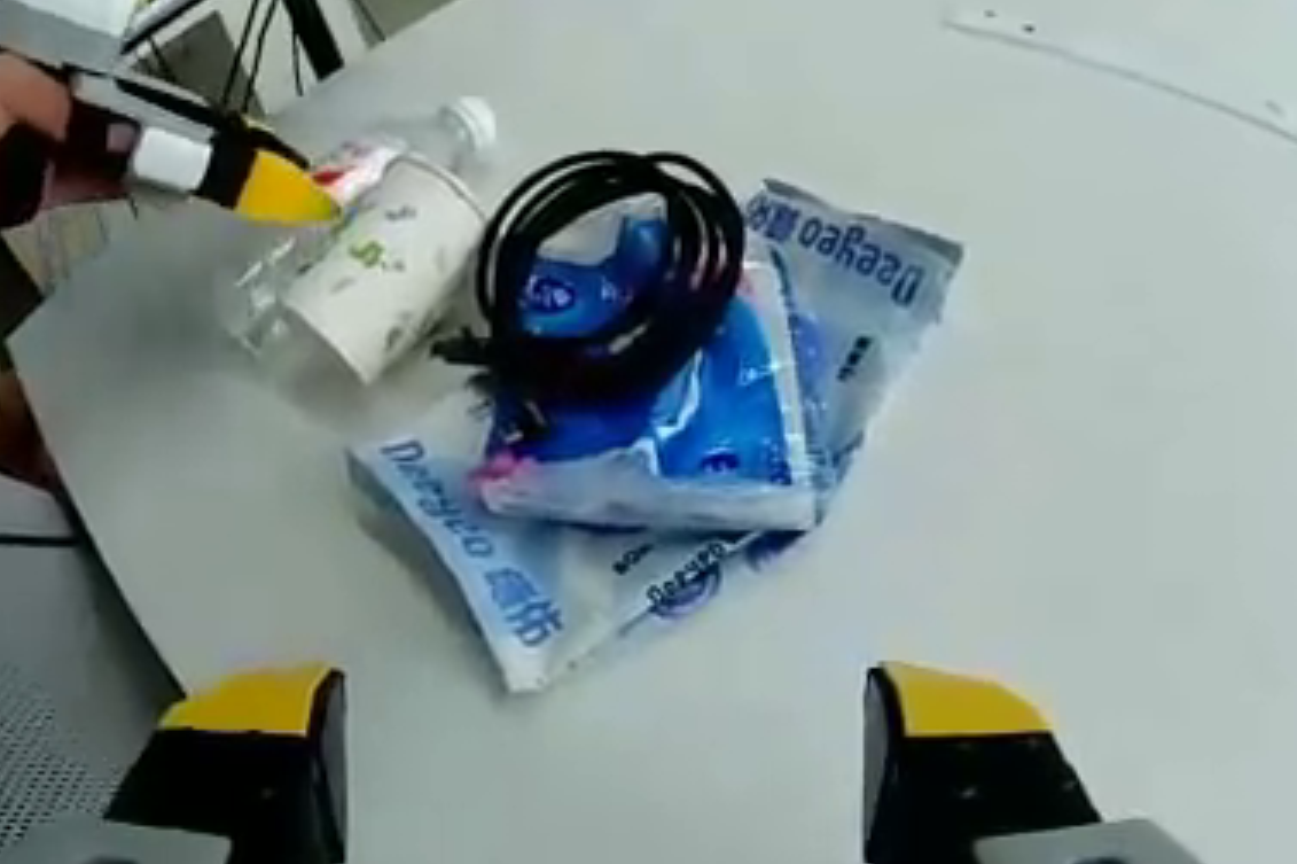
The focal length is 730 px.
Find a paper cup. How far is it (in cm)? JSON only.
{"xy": [369, 294], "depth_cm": 26.7}
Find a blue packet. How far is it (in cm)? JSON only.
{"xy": [555, 593], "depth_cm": 20.6}
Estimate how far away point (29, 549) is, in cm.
24.4
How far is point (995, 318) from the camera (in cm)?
25.0
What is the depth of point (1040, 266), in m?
0.26
